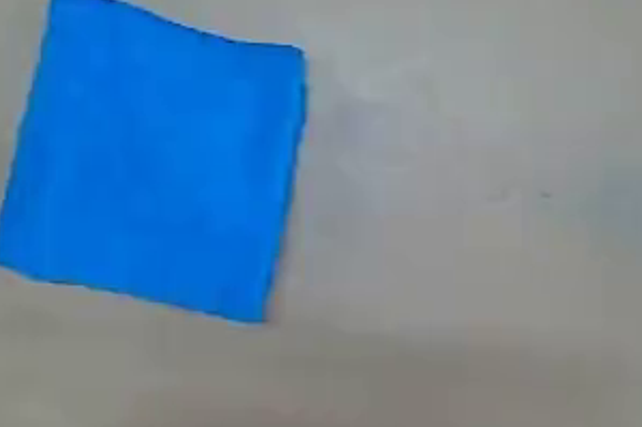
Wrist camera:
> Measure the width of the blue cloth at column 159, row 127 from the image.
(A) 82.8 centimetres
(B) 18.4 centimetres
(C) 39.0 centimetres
B
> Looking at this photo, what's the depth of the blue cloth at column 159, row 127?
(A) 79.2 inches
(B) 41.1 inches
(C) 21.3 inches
C
